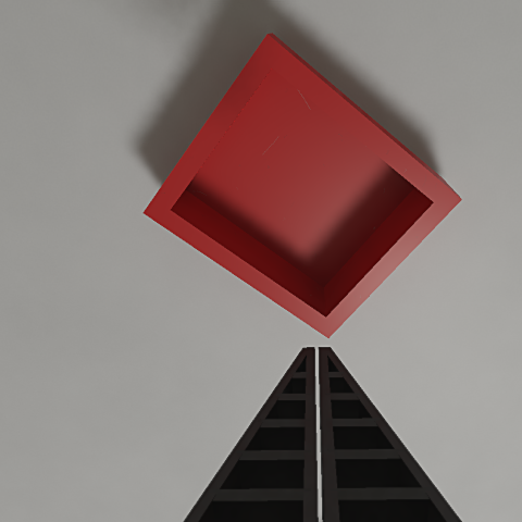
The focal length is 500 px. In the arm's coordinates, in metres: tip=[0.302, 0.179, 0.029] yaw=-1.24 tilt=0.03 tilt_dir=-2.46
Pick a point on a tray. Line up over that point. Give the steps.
Tray: pixel (300, 191)
Spot straight below the gripper: (310, 213)
Error right in the image ≈ -0.005 m
Error up in the image ≈ 0.010 m
Image right, in the arm's axes = (cos(yaw), sin(yaw)) = (cos(-1.24), sin(-1.24)) = (0.325, -0.946)
Image up, in the arm's axes = (-sin(yaw), cos(yaw)) = (0.946, 0.325)
Move = error right × image right + error up × image up = -0.005 × (0.325, -0.946) + 0.010 × (0.946, 0.325) = (0.008, 0.008) m
Goal = tip + move = (0.302, 0.179) + (0.008, 0.008) = (0.310, 0.187) m
Distance to move = √(0.008² + 0.008²) = 0.011 m
Lined up before moving (within 0.02 m)? 0.011 < 0.02, so yes
